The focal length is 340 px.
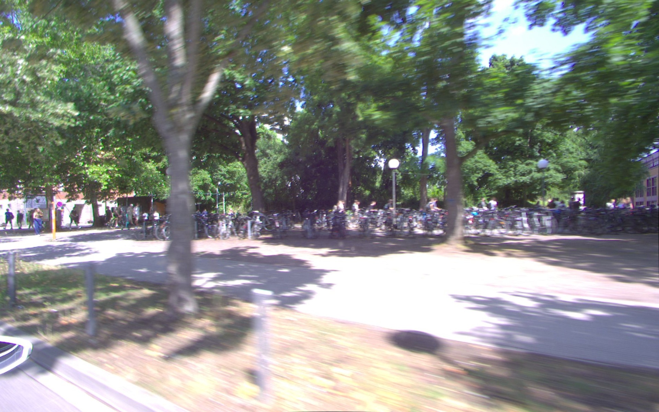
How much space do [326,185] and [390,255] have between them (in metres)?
20.7

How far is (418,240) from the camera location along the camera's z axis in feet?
42.3

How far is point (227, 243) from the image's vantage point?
12.6m

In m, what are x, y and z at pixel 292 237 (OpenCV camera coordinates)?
(-1.62, 1.07, 14.75)

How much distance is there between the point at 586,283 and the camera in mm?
5858

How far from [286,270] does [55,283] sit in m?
4.53

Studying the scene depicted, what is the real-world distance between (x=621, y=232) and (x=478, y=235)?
6568 millimetres

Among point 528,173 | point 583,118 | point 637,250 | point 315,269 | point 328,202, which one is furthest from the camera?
point 328,202

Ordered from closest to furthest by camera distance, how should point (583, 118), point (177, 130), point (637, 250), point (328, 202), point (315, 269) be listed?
point (177, 130) < point (315, 269) < point (583, 118) < point (637, 250) < point (328, 202)

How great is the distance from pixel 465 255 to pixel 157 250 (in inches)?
379

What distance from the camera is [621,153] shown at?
15.5 m

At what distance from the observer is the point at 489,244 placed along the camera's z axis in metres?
11.3

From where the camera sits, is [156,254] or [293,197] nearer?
[156,254]

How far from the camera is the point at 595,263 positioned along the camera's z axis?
7441 mm

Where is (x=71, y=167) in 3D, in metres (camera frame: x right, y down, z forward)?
(-21.27, -3.57, 27.76)

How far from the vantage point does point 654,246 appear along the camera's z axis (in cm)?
1011

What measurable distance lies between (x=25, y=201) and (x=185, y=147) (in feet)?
153

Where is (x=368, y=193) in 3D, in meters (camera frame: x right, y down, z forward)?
(4.40, -2.04, 38.39)

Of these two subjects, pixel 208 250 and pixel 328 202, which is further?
pixel 328 202

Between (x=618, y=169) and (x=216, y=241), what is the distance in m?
20.0

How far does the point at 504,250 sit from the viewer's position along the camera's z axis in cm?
912

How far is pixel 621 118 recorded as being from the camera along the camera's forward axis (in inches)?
589

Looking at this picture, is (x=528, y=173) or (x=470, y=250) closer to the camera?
(x=470, y=250)
